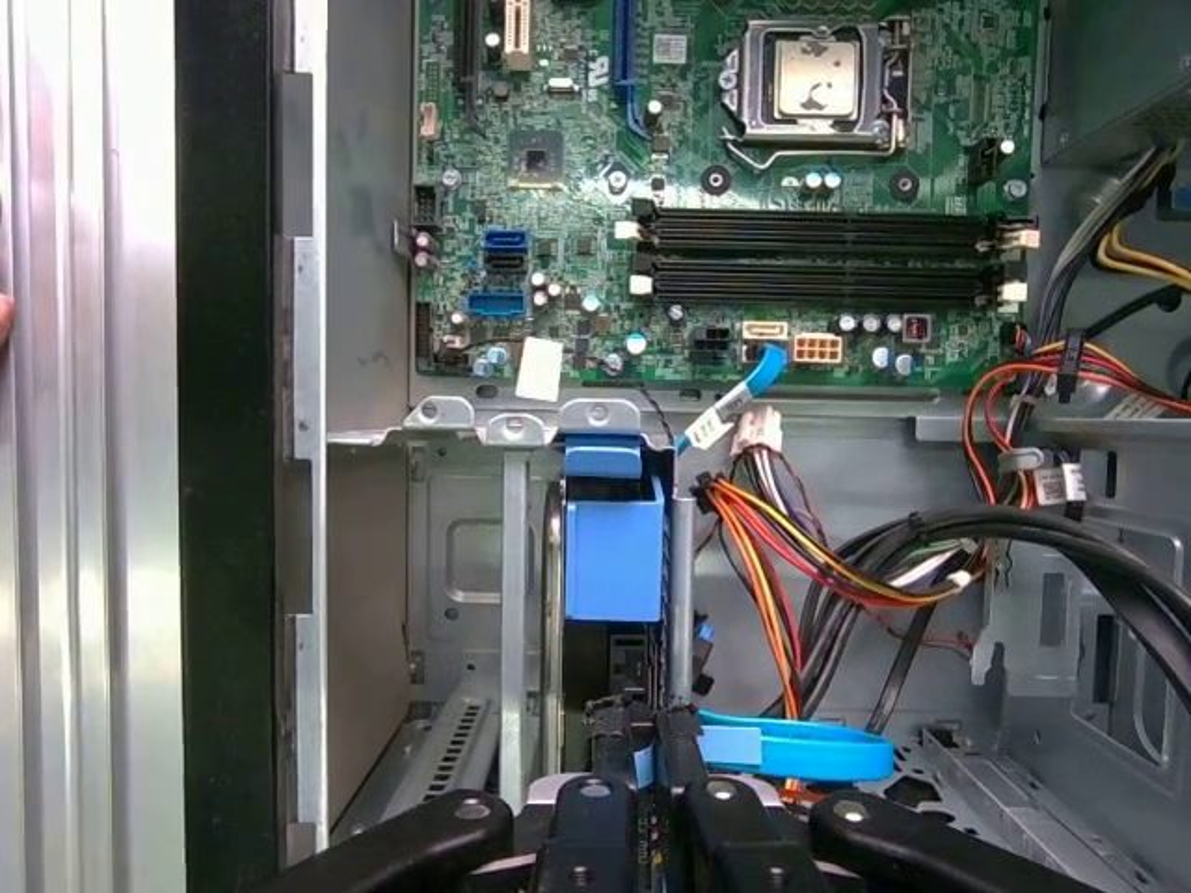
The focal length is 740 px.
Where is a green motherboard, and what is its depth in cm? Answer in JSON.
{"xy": [667, 186], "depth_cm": 29.6}
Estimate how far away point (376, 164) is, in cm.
25.9
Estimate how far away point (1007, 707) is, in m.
0.307
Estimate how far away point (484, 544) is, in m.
0.320
